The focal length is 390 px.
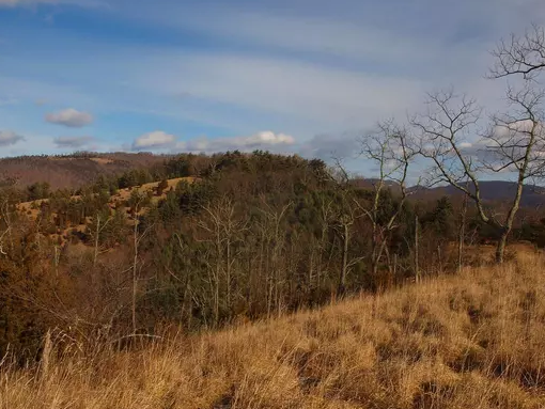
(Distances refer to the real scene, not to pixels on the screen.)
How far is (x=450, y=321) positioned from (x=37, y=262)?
668 inches

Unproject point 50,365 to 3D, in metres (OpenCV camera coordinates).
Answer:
(-2.08, 1.51, 3.69)

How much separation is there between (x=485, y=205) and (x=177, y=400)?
23.9m

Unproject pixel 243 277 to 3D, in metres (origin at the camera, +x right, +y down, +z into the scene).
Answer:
(-2.93, 7.25, 39.20)

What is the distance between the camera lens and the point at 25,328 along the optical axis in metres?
14.7

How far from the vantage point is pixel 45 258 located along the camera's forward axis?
18219 mm

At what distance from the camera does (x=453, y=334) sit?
15.1 ft

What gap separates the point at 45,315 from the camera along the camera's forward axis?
1421cm

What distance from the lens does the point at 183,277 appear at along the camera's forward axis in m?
41.5

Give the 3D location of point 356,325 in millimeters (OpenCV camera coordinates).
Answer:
(1157, 1667, 5424)

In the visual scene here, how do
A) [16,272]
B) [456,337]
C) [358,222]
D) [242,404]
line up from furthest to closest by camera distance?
1. [358,222]
2. [16,272]
3. [456,337]
4. [242,404]

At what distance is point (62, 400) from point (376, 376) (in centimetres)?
258

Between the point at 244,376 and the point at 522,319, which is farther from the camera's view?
the point at 522,319

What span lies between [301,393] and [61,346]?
5.84 meters

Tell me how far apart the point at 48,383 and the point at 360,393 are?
99.3 inches

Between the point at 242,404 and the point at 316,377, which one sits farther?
the point at 316,377

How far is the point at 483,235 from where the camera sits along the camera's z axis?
42660 millimetres

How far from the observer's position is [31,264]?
16327mm

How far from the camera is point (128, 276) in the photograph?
28.4 m

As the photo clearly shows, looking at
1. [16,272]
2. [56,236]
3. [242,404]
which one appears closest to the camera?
[242,404]

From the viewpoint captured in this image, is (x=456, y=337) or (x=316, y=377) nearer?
(x=316, y=377)

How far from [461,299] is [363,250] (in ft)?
130

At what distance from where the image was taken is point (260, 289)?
117 feet
